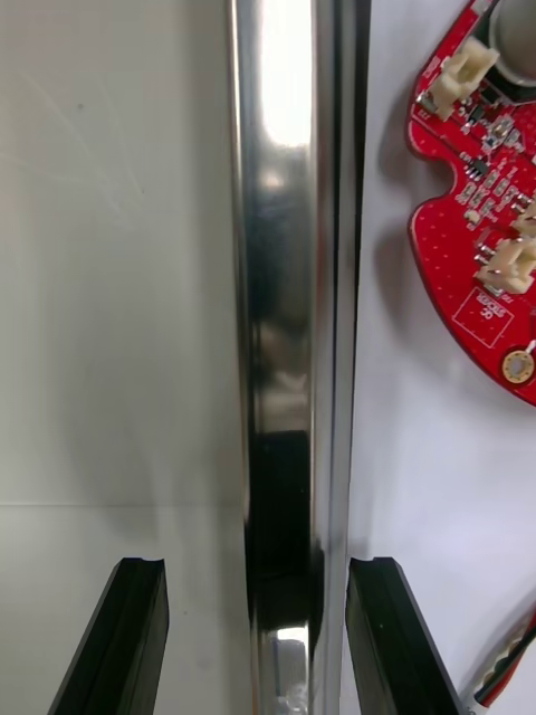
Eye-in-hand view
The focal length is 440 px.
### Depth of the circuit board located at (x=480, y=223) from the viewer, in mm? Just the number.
75

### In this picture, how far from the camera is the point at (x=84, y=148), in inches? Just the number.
3.4

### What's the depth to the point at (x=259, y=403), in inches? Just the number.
2.7

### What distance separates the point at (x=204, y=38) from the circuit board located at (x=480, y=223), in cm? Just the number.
6.0

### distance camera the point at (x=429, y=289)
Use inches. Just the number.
3.0

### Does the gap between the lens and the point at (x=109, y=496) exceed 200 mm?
nope

